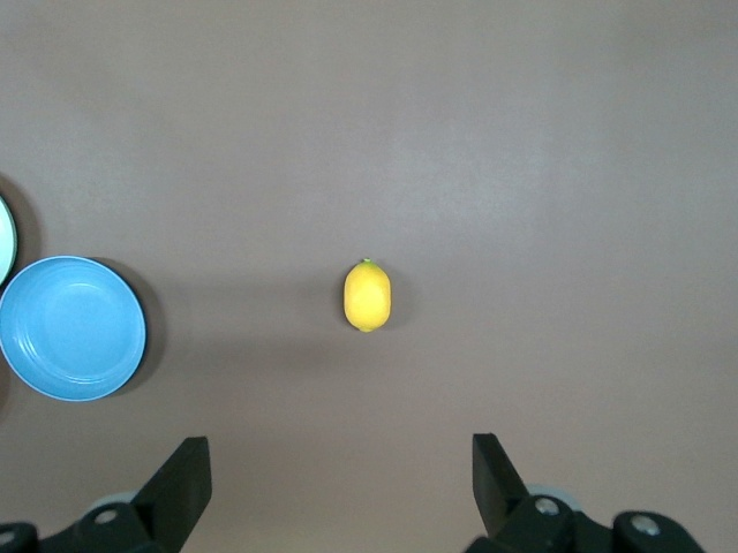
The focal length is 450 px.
(1) Let me know the depth of the surface at column 699, row 29.
Solution: About 55.5 cm.
(2) distance camera the surface at column 710, row 233
Solution: Around 58.2 cm.
(3) How far do you reckon the surface at column 173, row 235 is from the lemon @ column 369, row 295?
Solution: The distance is about 28.0 cm.
(4) 100 cm — is the surface at column 547, row 229 closer than that to the camera? True or false?
Solution: true
(5) depth of the surface at column 678, row 234
Solution: 58.3 cm.
